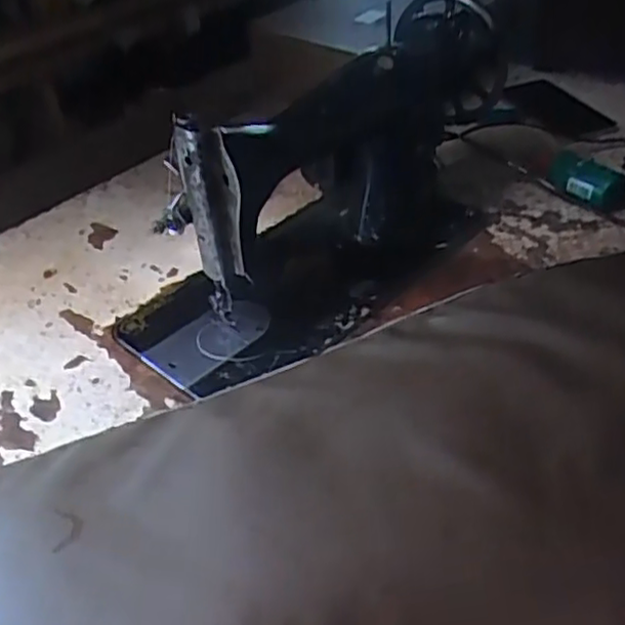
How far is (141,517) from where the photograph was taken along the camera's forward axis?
0.42 metres

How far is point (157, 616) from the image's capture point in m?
0.36

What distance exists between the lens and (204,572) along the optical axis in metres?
0.39

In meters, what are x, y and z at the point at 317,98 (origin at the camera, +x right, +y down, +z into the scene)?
(0.004, -0.185, 0.604)

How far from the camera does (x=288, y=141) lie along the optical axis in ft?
1.95

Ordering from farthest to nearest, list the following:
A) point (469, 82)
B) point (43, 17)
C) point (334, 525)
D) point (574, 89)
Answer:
point (574, 89) > point (43, 17) > point (469, 82) > point (334, 525)

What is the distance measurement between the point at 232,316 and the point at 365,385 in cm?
17.7

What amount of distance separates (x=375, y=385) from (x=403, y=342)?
0.209 ft

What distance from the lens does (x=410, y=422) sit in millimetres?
475

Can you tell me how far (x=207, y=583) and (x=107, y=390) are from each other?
0.25m

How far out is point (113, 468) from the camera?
1.529 feet

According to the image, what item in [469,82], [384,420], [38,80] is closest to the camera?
[384,420]

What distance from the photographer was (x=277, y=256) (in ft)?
2.31

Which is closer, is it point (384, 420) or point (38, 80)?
point (384, 420)

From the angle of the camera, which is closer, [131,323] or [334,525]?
[334,525]

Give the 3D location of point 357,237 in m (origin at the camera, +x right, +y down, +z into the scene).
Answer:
(0.046, -0.079, 0.729)

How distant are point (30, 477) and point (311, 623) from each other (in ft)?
0.74

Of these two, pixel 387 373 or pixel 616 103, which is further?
pixel 616 103

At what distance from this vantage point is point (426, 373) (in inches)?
20.17

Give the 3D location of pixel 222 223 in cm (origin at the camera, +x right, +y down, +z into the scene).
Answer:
(-7.2, -7.1, 56.0)

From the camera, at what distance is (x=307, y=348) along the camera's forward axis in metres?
0.60

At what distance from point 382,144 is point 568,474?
0.35 metres

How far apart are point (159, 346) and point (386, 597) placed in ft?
1.05
